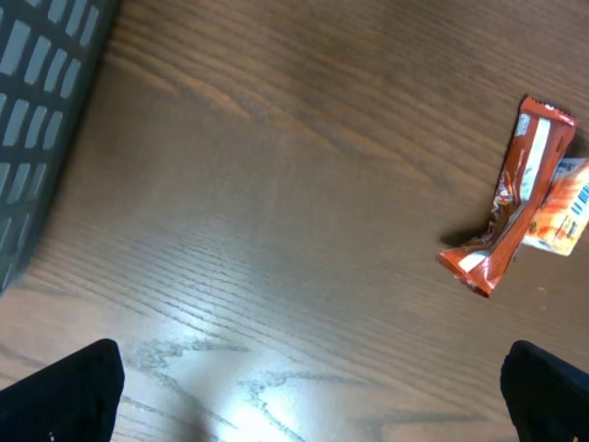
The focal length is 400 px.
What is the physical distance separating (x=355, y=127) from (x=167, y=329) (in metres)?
0.23

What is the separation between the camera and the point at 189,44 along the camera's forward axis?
322 millimetres

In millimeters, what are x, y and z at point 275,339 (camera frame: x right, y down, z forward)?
(-16, 103, 347)

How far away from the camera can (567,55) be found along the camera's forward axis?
33.1 cm

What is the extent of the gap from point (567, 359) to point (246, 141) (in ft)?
1.16

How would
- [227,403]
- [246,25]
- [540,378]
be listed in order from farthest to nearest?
[227,403] > [246,25] > [540,378]

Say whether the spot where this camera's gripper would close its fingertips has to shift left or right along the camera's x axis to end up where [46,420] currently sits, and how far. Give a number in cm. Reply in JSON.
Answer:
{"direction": "left", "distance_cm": 4.7}

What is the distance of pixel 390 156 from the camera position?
33.5 cm

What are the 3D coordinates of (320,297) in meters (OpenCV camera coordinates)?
(0.023, 0.066, 0.345)

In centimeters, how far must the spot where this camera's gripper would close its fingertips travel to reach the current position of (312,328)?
25.9

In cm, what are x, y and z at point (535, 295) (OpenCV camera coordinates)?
(21.8, 6.7, 34.9)

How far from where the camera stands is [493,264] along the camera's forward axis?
30.7 cm

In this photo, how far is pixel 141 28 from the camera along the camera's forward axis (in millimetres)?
320

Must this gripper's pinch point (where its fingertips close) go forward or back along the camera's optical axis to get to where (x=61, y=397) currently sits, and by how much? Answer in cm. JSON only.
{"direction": "back", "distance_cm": 2.0}

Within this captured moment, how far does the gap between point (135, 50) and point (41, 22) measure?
0.10m

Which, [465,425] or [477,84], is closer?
[477,84]

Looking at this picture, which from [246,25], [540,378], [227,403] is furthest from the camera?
[227,403]

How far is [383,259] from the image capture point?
0.34m

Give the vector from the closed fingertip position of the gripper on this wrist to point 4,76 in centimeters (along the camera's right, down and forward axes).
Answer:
(-15.4, -10.9, 11.7)

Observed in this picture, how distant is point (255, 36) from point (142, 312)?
9.75 inches

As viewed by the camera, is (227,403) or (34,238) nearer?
(34,238)

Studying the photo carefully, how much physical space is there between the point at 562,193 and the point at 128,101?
349 millimetres

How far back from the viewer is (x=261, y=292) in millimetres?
343

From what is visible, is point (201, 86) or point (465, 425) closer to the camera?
point (201, 86)

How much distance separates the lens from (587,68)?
13.07 inches

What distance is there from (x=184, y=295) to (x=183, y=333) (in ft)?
0.11

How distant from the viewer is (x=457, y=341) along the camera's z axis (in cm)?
35.1
